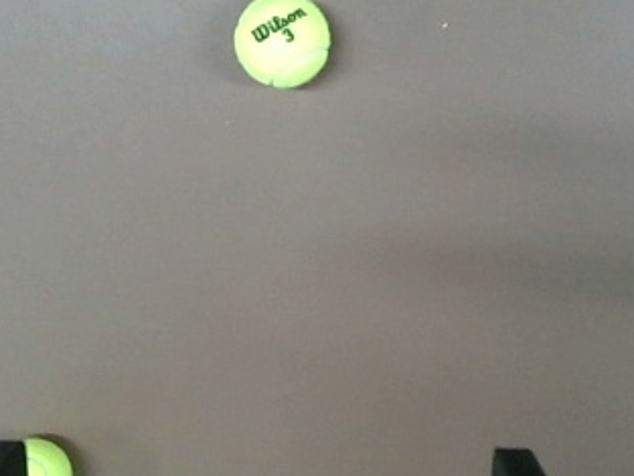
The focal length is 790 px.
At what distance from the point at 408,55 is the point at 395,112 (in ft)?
0.15

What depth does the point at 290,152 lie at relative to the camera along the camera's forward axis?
62.2cm

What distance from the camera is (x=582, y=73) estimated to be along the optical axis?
1.966 ft

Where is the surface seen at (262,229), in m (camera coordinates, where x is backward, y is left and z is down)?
(-0.639, 0.045, -0.007)

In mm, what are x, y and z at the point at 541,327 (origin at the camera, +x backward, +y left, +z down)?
(-651, -185, 73)

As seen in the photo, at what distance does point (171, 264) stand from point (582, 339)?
0.34 meters

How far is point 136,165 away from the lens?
629 millimetres

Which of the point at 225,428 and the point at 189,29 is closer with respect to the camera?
the point at 189,29

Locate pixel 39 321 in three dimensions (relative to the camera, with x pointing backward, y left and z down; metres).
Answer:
(-0.666, 0.235, 0.070)

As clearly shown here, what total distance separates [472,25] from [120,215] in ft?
1.04

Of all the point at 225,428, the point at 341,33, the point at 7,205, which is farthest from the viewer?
the point at 225,428

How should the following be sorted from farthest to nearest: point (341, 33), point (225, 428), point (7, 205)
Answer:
point (225, 428) → point (7, 205) → point (341, 33)

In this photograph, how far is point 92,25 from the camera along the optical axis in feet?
1.98

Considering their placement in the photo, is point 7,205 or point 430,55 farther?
point 7,205

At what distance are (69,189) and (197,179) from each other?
0.11 metres

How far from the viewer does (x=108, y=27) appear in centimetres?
60.3

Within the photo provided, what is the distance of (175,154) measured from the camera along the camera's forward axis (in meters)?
0.63

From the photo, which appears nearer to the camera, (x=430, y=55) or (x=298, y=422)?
(x=430, y=55)

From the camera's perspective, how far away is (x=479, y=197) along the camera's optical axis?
62.6 centimetres

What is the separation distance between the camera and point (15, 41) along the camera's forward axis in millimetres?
608

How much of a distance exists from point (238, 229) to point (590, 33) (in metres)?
0.32

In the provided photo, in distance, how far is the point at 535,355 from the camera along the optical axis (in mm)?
658

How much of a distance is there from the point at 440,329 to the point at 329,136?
0.604 feet
